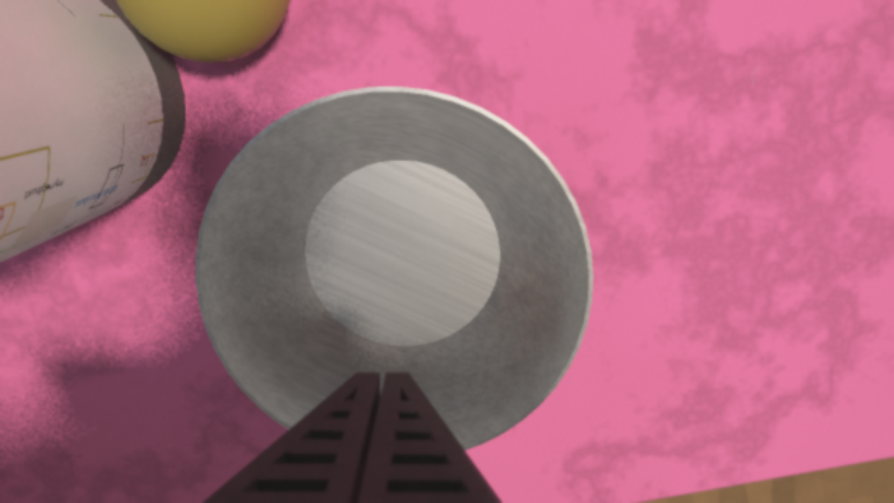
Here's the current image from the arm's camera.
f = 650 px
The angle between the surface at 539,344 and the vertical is 35 deg.
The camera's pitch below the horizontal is 73 deg.
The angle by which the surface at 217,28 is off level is 48 deg.
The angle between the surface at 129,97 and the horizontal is 90 deg.
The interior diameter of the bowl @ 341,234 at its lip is 9 cm.
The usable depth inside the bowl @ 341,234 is 3 cm.
